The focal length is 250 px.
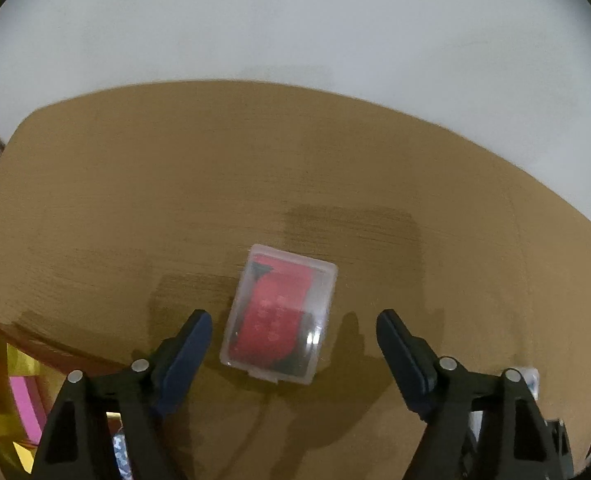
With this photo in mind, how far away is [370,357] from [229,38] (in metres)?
0.32

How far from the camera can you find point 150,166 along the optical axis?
0.18 metres

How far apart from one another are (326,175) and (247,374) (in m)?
0.15

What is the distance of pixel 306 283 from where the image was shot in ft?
0.49

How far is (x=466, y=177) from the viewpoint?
0.22 m

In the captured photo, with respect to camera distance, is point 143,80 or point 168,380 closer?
point 168,380

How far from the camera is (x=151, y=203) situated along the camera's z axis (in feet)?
0.57

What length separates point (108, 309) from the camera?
0.14 m

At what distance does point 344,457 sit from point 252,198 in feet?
0.64

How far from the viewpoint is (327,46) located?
0.675ft

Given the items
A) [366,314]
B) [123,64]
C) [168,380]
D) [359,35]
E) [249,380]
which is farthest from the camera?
[123,64]

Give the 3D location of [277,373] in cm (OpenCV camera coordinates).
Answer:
(-1.0, 7.4, 12.8)

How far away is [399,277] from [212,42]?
294 mm

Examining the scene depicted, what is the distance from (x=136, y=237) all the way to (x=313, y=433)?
183 mm

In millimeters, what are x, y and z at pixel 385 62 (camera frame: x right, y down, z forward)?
(95, -189, 211)

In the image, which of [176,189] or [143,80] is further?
[143,80]

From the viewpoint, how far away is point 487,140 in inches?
10.27

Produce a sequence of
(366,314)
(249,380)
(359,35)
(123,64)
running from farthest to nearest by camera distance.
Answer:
1. (123,64)
2. (359,35)
3. (366,314)
4. (249,380)

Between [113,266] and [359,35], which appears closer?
[113,266]

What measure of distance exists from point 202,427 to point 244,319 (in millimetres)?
82

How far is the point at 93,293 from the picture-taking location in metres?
0.14

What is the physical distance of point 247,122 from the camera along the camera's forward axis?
0.21 meters

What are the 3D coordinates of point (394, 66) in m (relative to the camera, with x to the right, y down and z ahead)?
(0.106, -0.187, 0.212)
